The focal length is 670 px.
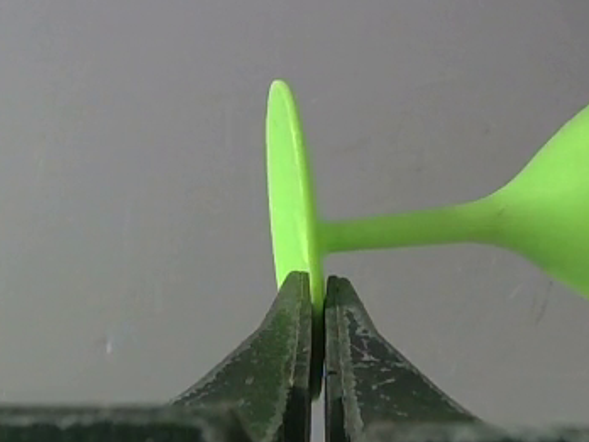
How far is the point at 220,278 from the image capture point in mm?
311

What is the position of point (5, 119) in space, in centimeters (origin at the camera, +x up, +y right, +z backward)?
(4.2, -11.8, -27.5)

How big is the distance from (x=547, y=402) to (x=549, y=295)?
2.60 inches

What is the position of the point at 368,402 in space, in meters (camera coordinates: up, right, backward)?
(-0.022, 0.009, -0.080)

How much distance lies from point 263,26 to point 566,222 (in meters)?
0.233

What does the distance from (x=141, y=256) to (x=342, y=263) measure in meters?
0.104

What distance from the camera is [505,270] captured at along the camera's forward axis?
40.2cm

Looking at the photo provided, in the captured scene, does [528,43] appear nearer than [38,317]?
No

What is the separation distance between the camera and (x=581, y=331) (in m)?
0.427

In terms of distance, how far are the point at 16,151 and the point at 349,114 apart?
171 mm

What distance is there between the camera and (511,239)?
15.6 centimetres

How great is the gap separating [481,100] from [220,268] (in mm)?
210

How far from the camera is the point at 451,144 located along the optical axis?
0.396m

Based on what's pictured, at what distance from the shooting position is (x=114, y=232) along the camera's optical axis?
290 millimetres

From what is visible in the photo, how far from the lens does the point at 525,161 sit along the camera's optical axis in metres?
0.427

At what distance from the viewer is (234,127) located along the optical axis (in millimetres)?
327

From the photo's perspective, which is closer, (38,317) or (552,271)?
(552,271)

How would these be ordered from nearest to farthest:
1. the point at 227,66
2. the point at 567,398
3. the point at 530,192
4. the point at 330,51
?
the point at 530,192 → the point at 227,66 → the point at 330,51 → the point at 567,398

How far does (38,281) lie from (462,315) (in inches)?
9.02

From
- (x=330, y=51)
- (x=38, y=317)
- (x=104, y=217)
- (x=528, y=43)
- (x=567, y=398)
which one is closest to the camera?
(x=38, y=317)

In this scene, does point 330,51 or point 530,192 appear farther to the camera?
point 330,51

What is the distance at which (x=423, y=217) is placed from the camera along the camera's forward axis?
15.5 centimetres

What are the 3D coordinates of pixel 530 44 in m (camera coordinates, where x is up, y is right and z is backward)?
(0.123, 0.165, -0.450)
